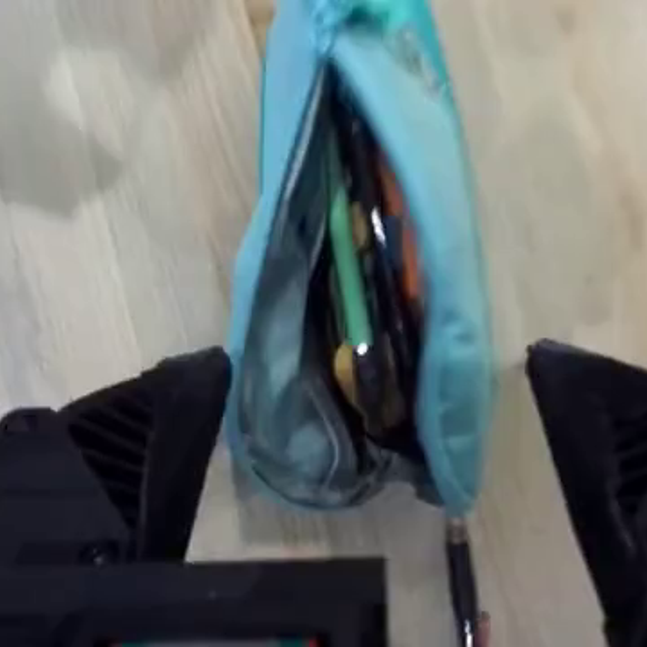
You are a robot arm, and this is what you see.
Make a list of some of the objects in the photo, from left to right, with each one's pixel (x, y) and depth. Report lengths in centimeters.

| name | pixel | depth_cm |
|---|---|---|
| light blue pencil case | [283, 428] | 23.9 |
| orange pen | [394, 200] | 27.2 |
| black pen | [464, 593] | 29.8 |

